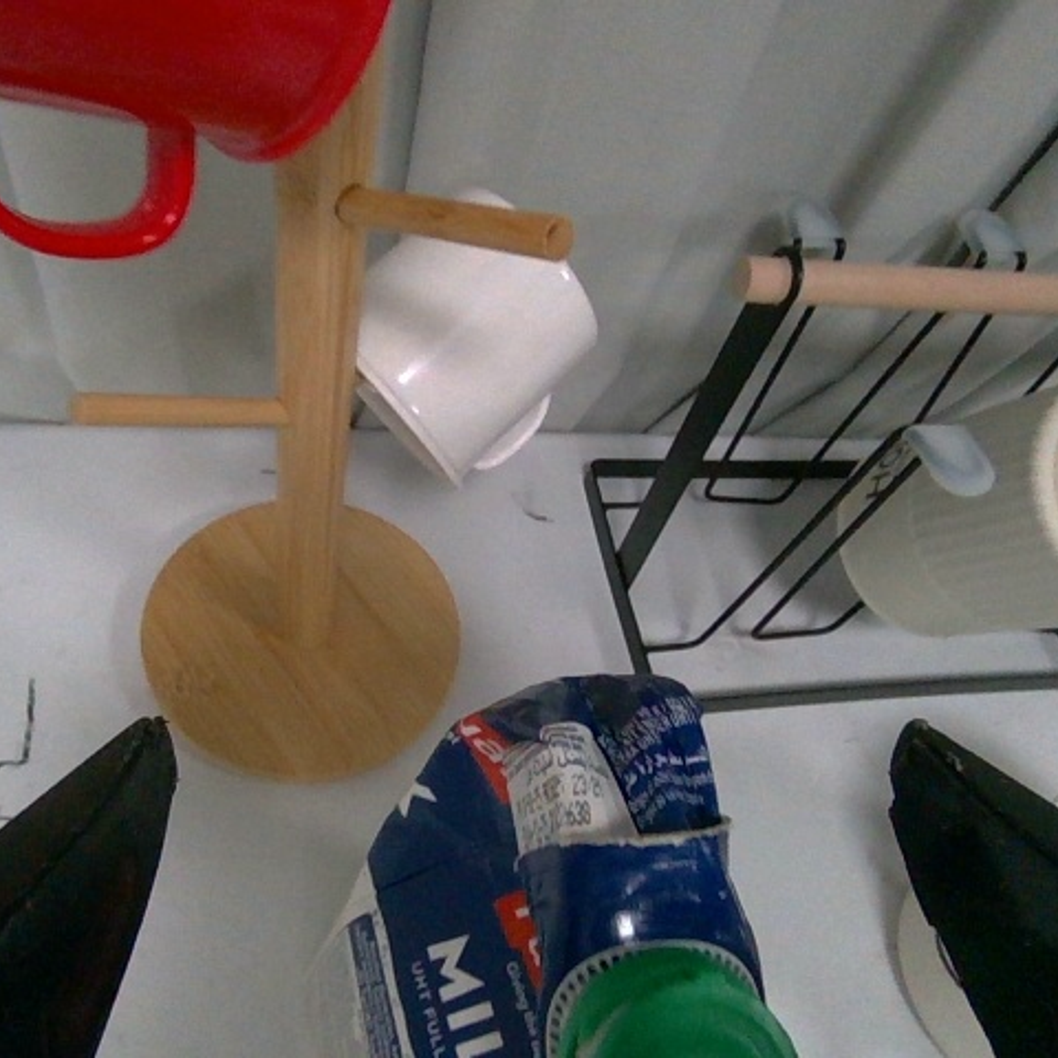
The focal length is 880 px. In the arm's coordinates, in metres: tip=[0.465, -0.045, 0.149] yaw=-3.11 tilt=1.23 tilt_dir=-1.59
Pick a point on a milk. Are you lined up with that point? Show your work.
Milk: pixel (602, 862)
Going straight down, the gripper lands at: (387, 987)
Gap right in the picture: about 0.018 m
Gap up in the picture: about -0.006 m, ignoring height (the point only appears above the landing spot because of the viewpoint)
Picture right, in the arm's axes = (cos(yaw), sin(yaw)) = (cos(-3.11), sin(-3.11)) = (-1.000, -0.032)
Picture up, in the arm's axes = (-sin(yaw), cos(yaw)) = (0.032, -1.000)
Move = gap right * picture right + gap up * picture up = 0.018 * (-1.000, -0.032) + (-0.006) * (0.032, -1.000) = (-0.018, 0.005) m
New position = tip + move = (0.465, -0.045) + (-0.018, 0.005) = (0.447, -0.040) m
Distance to move = sqrt((-0.018)^2 + 0.005^2) = 0.019 m
Lined up (within 0.02 m)? 0.019 < 0.02, so yes
